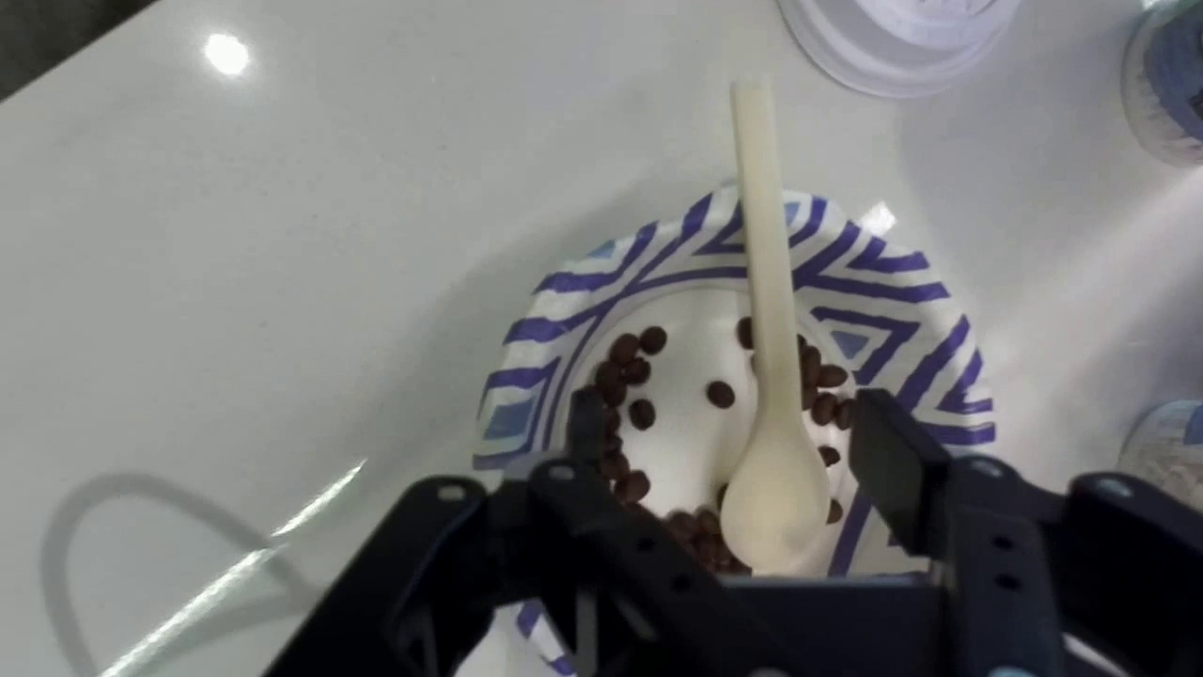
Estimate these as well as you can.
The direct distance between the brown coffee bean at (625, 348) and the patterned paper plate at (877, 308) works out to 2.9 inches.
